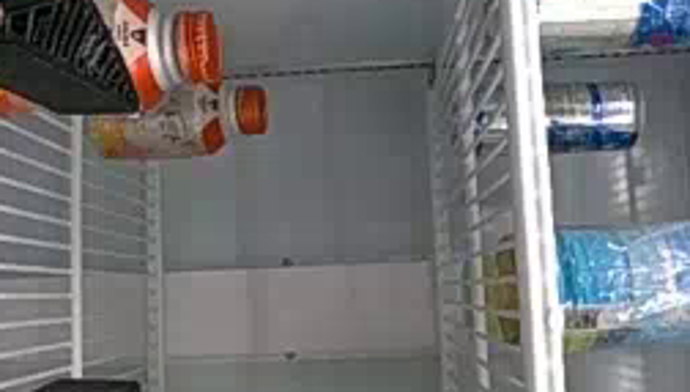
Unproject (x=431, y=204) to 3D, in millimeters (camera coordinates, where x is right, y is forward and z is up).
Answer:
(86, 595, -9)

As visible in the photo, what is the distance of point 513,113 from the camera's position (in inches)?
9.82

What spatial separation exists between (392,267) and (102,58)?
0.45 meters

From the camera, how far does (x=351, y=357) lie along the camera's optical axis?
0.57 metres

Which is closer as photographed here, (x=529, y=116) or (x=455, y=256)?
(x=529, y=116)

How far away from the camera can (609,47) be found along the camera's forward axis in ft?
1.03

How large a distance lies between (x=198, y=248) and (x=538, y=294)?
43.0 centimetres

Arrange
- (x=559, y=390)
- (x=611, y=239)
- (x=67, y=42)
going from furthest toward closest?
1. (x=611, y=239)
2. (x=559, y=390)
3. (x=67, y=42)

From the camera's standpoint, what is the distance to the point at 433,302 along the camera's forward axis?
22.57 inches

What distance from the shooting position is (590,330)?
285mm

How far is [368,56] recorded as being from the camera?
571 mm

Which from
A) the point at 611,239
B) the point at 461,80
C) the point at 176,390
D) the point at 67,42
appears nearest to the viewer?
the point at 67,42

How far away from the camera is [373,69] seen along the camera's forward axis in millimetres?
596

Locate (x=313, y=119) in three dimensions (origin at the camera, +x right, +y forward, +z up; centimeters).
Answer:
(-3.2, 61.4, 7.7)

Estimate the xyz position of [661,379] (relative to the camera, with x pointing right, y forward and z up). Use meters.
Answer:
(0.313, 0.574, -0.182)

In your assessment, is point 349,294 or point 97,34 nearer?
point 97,34

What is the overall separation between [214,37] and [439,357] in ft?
1.23

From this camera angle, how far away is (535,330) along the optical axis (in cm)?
23.4

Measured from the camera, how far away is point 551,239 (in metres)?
0.24

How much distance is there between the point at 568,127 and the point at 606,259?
18.0 centimetres

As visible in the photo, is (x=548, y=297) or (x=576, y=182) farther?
(x=576, y=182)

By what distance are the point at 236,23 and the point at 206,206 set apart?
19.7cm

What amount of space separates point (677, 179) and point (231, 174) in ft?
1.47
